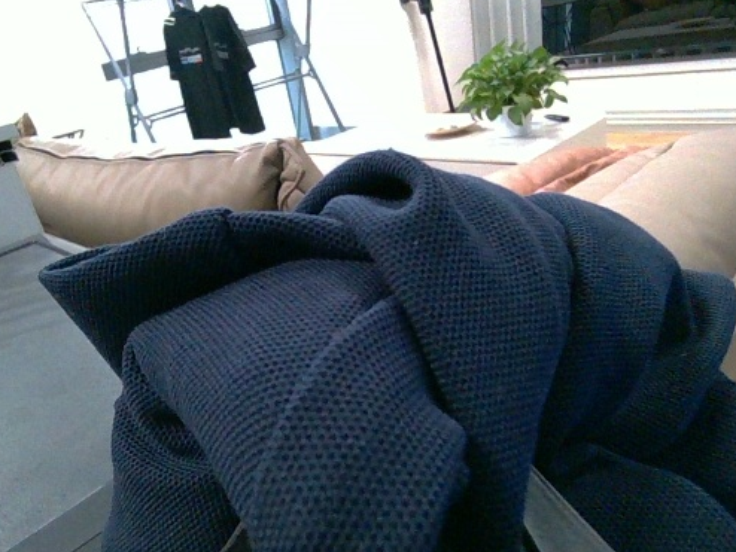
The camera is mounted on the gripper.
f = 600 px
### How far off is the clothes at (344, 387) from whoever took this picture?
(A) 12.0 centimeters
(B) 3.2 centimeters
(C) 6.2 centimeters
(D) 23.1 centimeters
(C) 6.2 centimeters

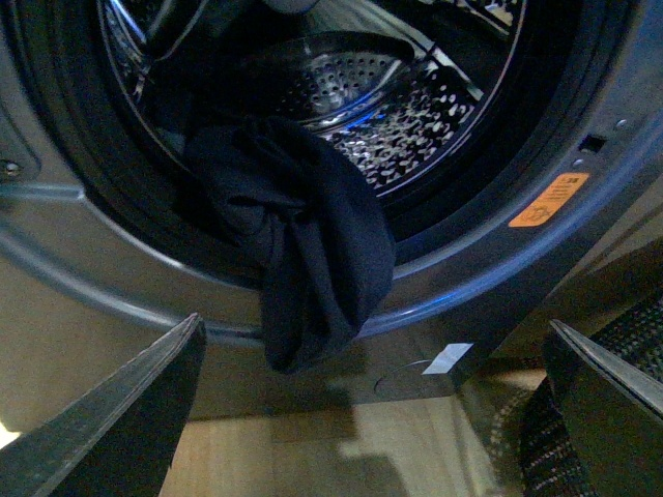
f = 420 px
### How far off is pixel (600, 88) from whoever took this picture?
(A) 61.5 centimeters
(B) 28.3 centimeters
(B) 28.3 centimeters

